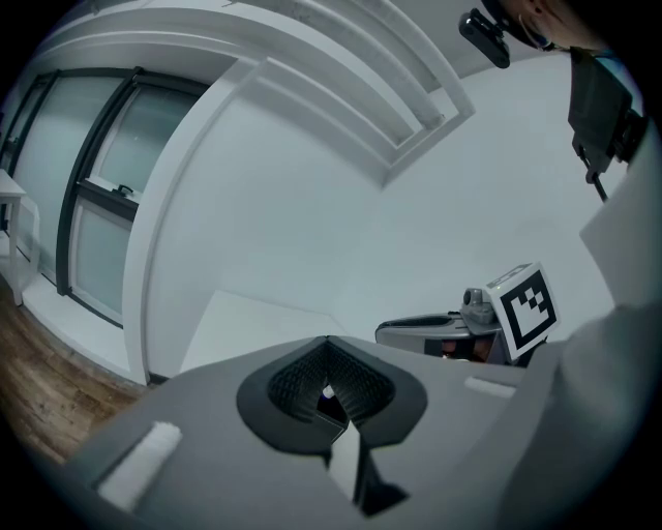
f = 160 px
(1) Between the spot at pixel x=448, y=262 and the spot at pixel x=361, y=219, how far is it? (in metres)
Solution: 0.505 metres.
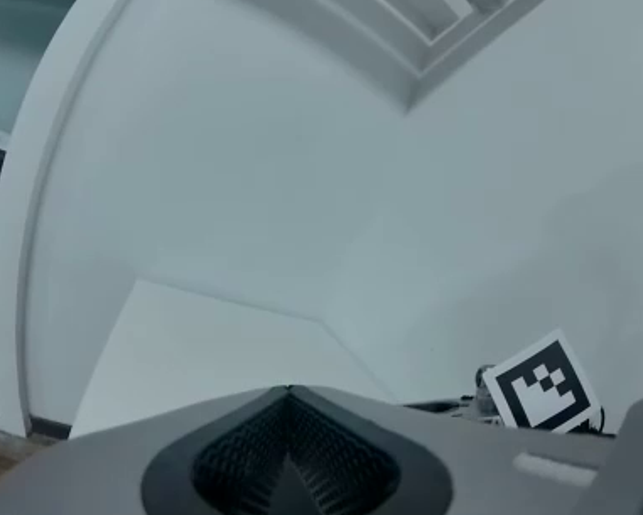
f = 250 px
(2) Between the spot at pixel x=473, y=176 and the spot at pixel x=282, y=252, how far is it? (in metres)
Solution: 0.559 metres.
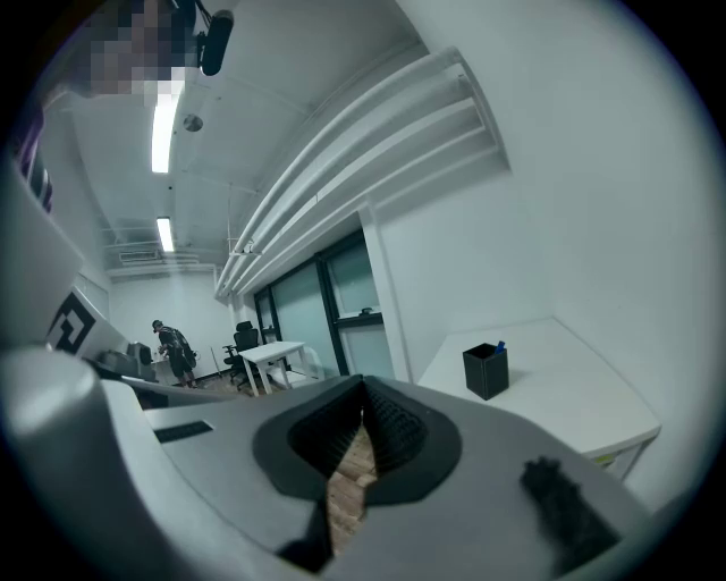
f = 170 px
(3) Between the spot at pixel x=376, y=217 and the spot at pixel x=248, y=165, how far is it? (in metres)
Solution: 2.230 metres.
